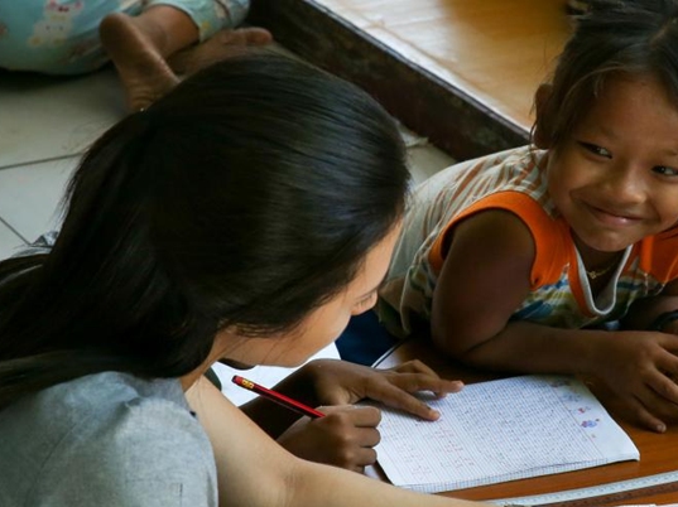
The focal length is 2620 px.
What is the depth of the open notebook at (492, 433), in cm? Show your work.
Edge pixels: (377, 463), (618, 424)
True size across the line of sight ≈ 19.7 cm
Size in pixels = √((618 − 377)² + (463 − 424)²) = 244 px
Distance = focal length × true size ÷ size in pixels = 2620 × 19.7 ÷ 244 = 211.5 cm
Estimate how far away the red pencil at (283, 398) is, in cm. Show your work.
Edge pixels: (232, 377), (322, 417)
True size across the line of sight ≈ 8.0 cm
Size in pixels = √((322 − 232)² + (417 − 377)²) = 98 px
Distance = focal length × true size ÷ size in pixels = 2620 × 8.0 ÷ 98 = 213.9 cm
